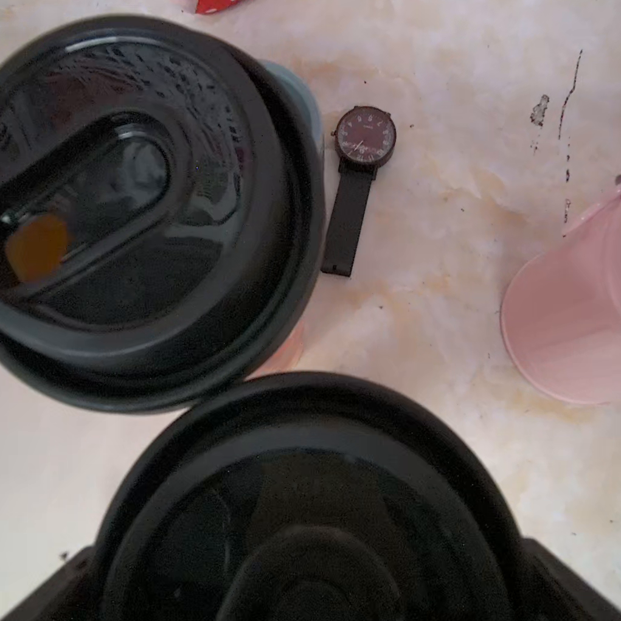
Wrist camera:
Measured left/right from the fingertips, the wristwatch at (355,177) sits 3.2cm right.
Depth-wise, along the approach, the wristwatch at (355,177) lies in front of the fingers by 23.0cm.
